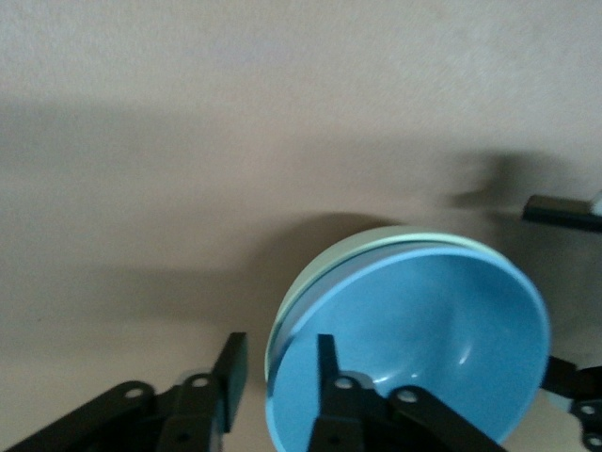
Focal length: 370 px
- How much distance separates the camera from the blue bowl near (423, 349)?
(1) 48.0 centimeters
(2) 104.2 centimeters
(3) 22.1 centimeters
- 3
- distance camera the spot at (135, 165)
(1) 18.5 centimeters
(2) 36.8 centimeters
- 1
- What's the camera depth reading for the spot at (564, 403)?
(1) 35.6 centimeters
(2) 19.6 centimeters
(3) 5.9 centimeters
(4) 10.7 centimeters
- 2
- Please tell me the depth of the spot at (575, 182) as seen from the camera.
(1) 44.3 centimeters
(2) 201.6 centimeters
(3) 20.8 centimeters
(4) 94.6 centimeters
- 3
- What distance separates the blue bowl near (423, 349) from the spot at (270, 165)?
(1) 1.5 centimeters
(2) 6.7 centimeters
(3) 14.3 centimeters
(4) 3.2 centimeters
- 3
- Find out if the spot at (531, 371) is farther than 30 centimeters from the camera
(1) No
(2) Yes
- 1
- Let me know the depth of the spot at (221, 191).
(1) 12.8 centimeters
(2) 19.3 centimeters
(3) 29.0 centimeters
- 2
